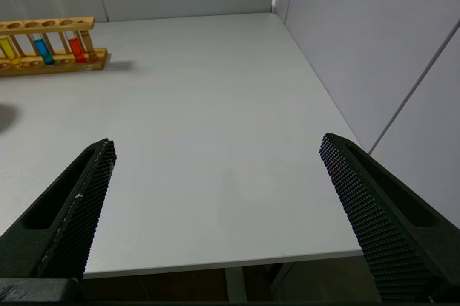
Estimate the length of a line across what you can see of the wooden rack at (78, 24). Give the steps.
Physical span: about 9.6 cm
Opposite edges: (13, 21), (16, 75)
Span in pixels = sqrt((16 - 13)^2 + (75 - 21)^2) = 54 px
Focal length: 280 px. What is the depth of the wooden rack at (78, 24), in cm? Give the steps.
Depth = focal length * physical span / span in pixels = 280 * 9.6 / 54 = 49.8 cm
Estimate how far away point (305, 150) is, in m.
0.388
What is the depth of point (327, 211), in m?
0.319
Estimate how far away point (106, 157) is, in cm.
11.4
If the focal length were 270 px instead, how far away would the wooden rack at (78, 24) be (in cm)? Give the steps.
Depth = focal length * physical span / span in pixels = 270 * 9.6 / 54 = 48.0 cm
